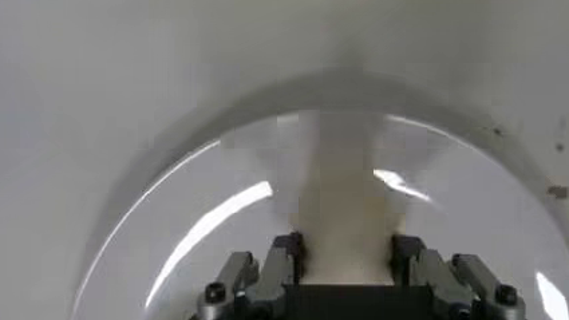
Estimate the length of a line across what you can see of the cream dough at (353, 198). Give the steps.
Actual size ≈ 5.8 cm
Edges: (299, 198), (391, 198)
Apparent size = 391 − 299 = 92 px
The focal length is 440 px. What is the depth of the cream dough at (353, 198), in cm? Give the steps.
Distance = focal length × actual size / apparent size = 440 × 5.8 / 92 = 27.7 cm
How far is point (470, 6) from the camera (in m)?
0.288
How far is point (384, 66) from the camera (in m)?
0.284
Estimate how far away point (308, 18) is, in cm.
28.0
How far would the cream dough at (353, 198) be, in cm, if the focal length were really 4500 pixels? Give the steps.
Distance = focal length × actual size / apparent size = 4500 × 5.8 / 92 = 283.7 cm
